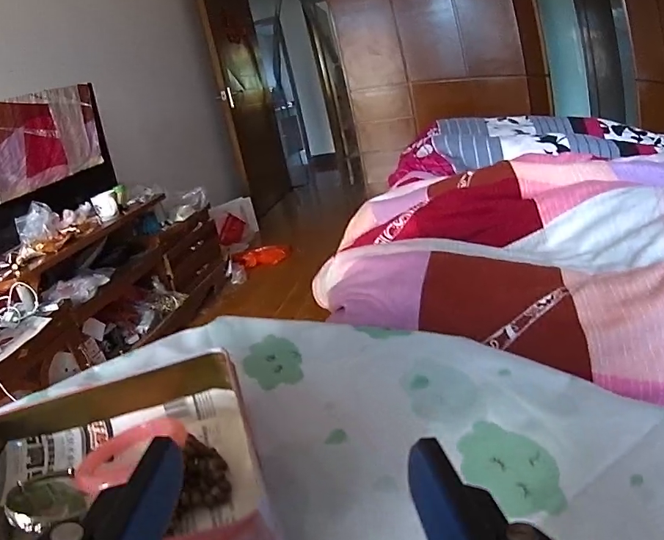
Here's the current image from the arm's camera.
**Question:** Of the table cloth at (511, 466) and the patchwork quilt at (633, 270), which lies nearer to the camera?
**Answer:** The table cloth.

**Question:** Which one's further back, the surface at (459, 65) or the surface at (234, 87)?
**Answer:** The surface at (234, 87).

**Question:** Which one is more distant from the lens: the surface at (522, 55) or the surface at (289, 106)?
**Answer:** The surface at (289, 106).

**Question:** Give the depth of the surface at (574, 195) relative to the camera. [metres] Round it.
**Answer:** Around 0.6 m.

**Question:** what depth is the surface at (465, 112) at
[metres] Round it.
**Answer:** Around 2.7 m.

